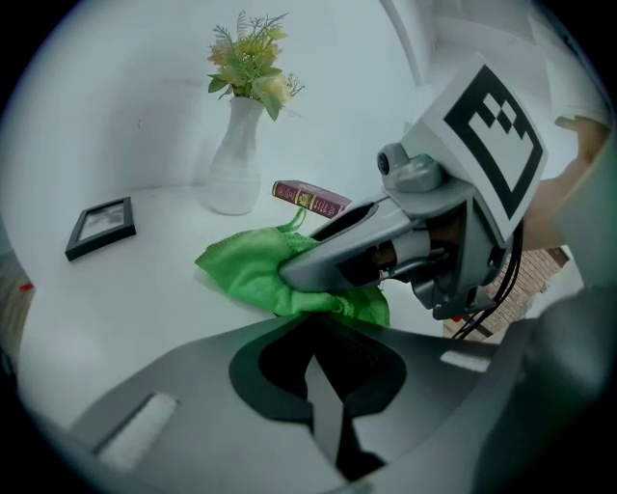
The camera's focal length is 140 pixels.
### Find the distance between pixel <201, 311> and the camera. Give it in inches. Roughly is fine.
4 inches

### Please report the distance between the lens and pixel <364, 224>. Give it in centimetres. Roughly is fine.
8 centimetres

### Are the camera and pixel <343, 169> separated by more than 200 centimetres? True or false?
false

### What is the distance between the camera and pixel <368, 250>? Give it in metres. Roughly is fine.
0.07 metres

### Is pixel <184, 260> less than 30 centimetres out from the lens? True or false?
true

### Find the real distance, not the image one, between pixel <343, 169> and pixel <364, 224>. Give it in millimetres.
818 millimetres

